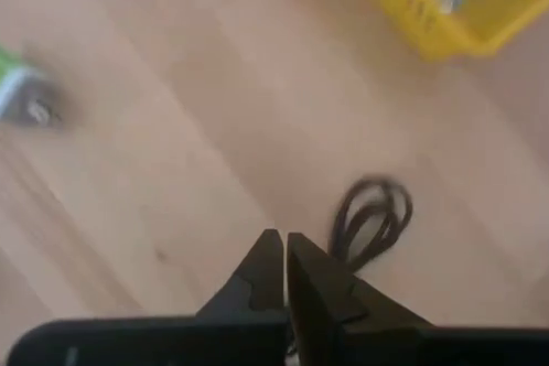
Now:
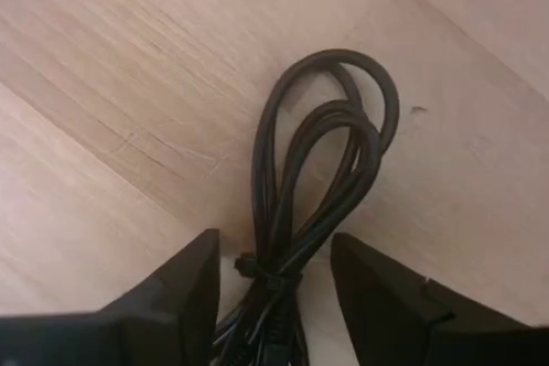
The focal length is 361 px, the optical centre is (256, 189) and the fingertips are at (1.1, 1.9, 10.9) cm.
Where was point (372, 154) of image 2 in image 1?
[395, 230]
